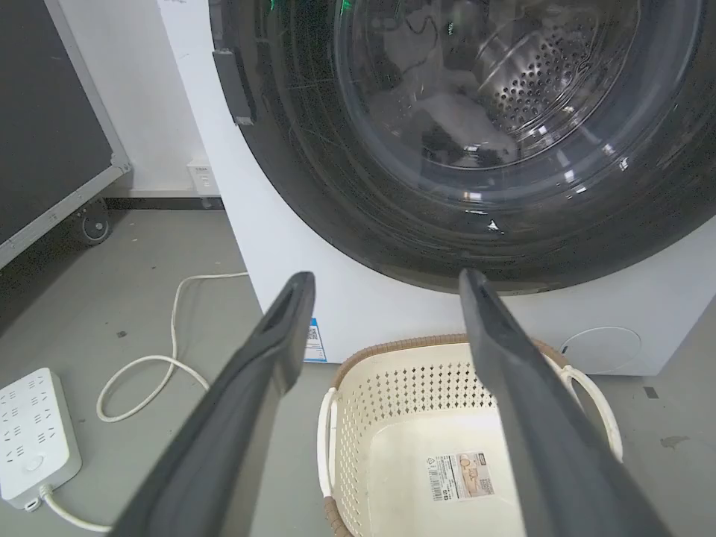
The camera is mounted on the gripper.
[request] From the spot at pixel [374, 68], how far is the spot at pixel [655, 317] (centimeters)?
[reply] Roughly 47.3 cm in a straight line.
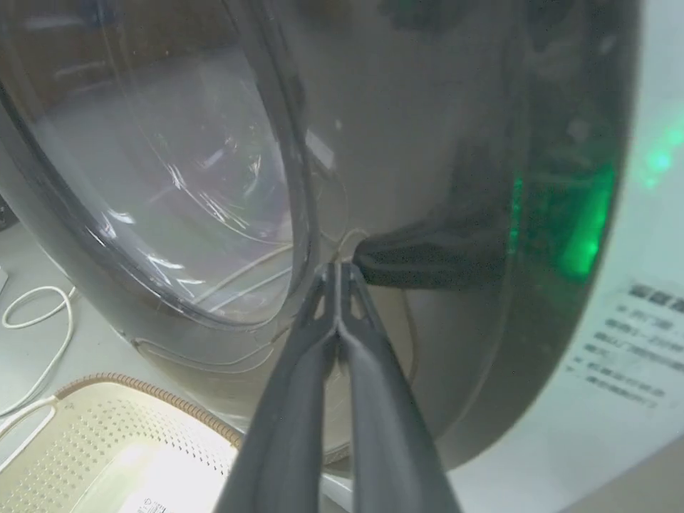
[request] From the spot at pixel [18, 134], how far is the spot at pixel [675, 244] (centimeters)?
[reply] Roughly 41.6 cm in a straight line.
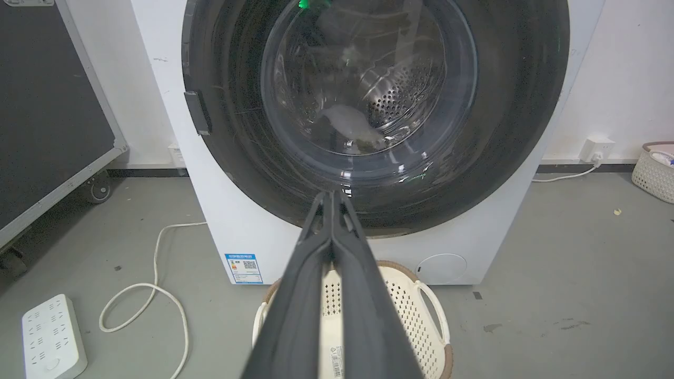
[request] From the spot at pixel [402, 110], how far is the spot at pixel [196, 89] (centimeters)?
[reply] Roughly 31.2 cm in a straight line.
